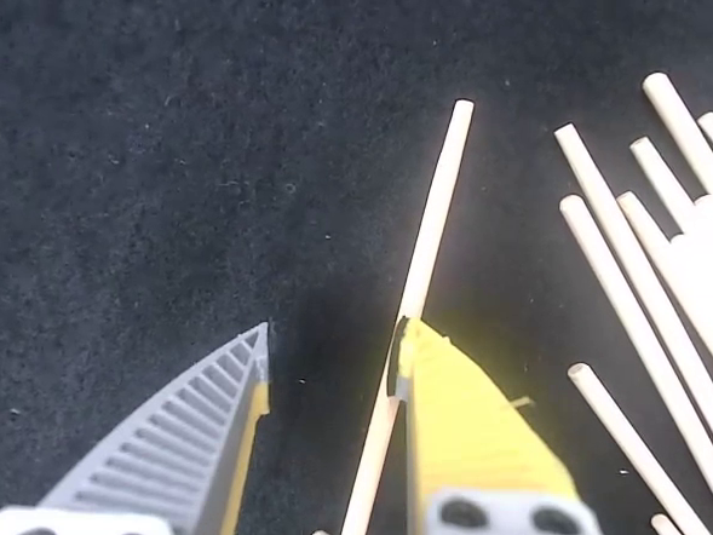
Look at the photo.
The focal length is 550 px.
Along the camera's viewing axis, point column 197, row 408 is 10.1 centimeters out.
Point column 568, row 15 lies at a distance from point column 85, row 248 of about 13.8 centimeters.
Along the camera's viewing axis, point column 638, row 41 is 15.0 centimeters out.
